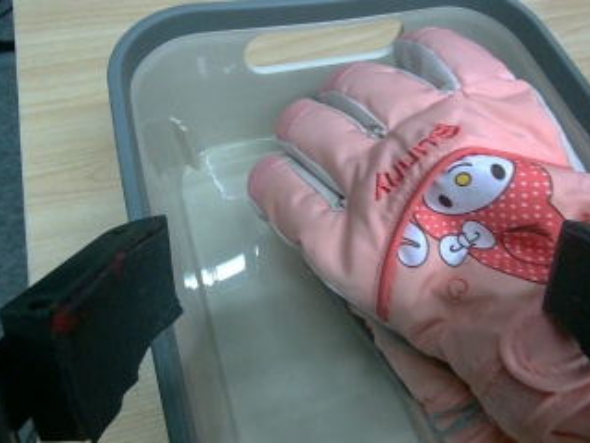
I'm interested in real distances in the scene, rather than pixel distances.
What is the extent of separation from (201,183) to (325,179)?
109 mm

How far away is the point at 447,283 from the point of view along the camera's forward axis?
4.58 inches

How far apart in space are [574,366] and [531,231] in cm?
3.2

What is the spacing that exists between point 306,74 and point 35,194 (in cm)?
15.9

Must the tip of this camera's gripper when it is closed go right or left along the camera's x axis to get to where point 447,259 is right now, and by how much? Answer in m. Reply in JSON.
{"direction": "right", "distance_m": 0.026}

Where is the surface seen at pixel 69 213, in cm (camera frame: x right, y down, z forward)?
(-11.9, -0.4, 22.0)

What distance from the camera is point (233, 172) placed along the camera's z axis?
23.4 centimetres

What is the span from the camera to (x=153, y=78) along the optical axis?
0.173 metres

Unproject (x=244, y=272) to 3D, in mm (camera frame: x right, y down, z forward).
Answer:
(-26, 26, 209)

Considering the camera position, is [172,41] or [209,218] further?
[209,218]

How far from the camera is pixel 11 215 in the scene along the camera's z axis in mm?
915

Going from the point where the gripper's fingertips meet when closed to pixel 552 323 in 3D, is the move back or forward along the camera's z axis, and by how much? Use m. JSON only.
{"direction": "back", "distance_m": 0.026}

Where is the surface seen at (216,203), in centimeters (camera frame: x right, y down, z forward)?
(-4.3, -1.0, 22.4)

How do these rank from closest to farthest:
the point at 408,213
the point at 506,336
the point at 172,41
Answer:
the point at 506,336 < the point at 408,213 < the point at 172,41

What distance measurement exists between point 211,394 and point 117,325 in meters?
0.123

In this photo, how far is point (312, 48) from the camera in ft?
0.667

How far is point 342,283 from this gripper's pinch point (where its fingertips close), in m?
0.013

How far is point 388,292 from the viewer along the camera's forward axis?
0.121 m

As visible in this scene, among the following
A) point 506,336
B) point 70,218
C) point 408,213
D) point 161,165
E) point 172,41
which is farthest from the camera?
point 70,218

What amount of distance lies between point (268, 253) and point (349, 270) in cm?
10.1

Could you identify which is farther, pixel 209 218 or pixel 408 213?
pixel 209 218

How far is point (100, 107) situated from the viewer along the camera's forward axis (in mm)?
251

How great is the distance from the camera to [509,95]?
121mm

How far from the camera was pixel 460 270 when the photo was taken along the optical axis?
109mm

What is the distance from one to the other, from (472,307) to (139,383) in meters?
0.152

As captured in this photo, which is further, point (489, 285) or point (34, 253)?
point (34, 253)

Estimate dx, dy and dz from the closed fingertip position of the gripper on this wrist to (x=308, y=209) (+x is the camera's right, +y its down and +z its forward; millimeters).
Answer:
(-13, -11, 18)
